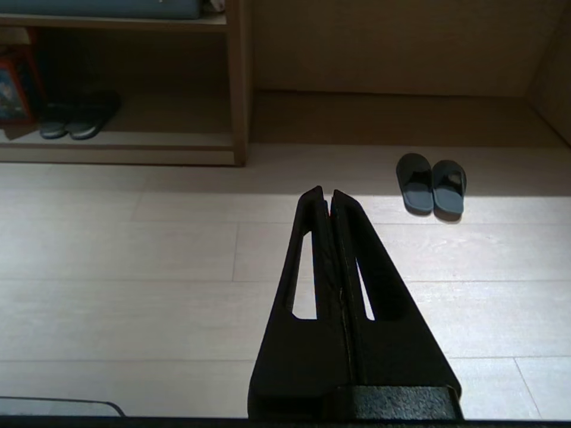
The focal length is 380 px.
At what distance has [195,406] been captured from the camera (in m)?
0.696

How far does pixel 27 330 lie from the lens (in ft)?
2.642

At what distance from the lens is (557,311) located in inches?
33.87

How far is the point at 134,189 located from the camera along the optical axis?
1131 millimetres

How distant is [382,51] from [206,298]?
46.32 inches

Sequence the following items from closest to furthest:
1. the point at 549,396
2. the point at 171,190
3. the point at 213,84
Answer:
the point at 549,396, the point at 171,190, the point at 213,84

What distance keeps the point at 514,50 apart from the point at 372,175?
0.867 m

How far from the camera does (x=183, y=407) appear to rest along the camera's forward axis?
0.694 metres

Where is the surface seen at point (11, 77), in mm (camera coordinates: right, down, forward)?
(-807, -401, 1139)

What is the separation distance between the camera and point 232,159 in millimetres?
1205

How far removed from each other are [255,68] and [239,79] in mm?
557

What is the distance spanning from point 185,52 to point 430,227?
1.095 metres

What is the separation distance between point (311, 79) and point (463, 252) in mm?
947

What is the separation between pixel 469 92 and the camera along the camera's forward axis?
159.6cm

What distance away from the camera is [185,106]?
1335mm

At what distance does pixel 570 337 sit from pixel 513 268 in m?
0.199

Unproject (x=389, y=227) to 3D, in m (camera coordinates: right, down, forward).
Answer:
(0.285, 0.037, 1.047)

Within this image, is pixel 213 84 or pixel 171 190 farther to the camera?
pixel 213 84

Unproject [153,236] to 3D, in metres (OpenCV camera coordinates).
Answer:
(-0.342, 0.058, 1.002)

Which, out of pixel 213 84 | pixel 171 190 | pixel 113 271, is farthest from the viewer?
pixel 213 84

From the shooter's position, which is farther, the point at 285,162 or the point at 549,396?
the point at 285,162

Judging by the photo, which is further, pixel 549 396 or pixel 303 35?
pixel 303 35

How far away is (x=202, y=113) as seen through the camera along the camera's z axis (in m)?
1.312
